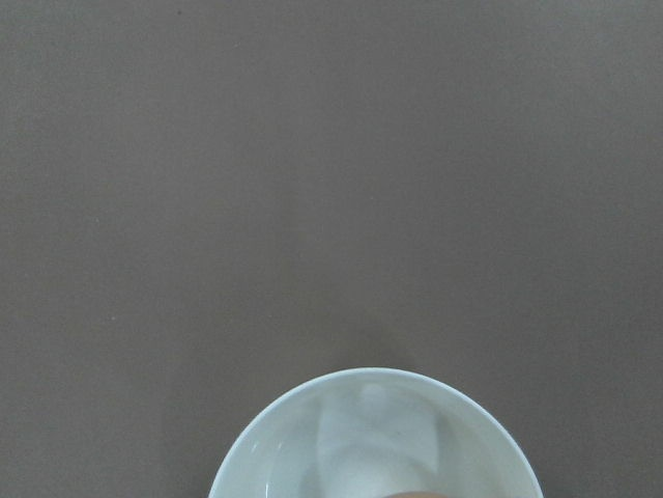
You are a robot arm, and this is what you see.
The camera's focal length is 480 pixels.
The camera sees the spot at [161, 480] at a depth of 21.0 cm.
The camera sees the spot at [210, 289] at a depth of 21.9 cm.
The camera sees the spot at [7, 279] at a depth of 21.9 cm.
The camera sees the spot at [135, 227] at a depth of 22.2 cm.
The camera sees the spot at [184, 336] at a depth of 21.7 cm.
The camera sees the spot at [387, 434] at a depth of 21.0 cm.
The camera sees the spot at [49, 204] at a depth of 22.3 cm.
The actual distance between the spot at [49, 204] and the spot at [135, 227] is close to 4.2 cm.
